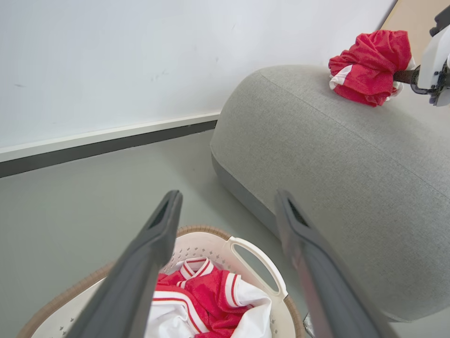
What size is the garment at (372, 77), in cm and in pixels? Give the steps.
Physical span: about 12.5 cm
Endpoints: (364, 34), (378, 105)
Apparent span = sqrt((378 - 364)^2 + (105 - 34)^2) = 72 px
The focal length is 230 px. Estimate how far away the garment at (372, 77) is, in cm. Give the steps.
Depth = focal length * physical span / apparent span = 230 * 12.5 / 72 = 39.9 cm
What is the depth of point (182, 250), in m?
0.38
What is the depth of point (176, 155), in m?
0.71
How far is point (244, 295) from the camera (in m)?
0.31
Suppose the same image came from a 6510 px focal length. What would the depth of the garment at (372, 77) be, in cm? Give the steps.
Depth = focal length * physical span / apparent span = 6510 * 12.5 / 72 = 1130.2 cm
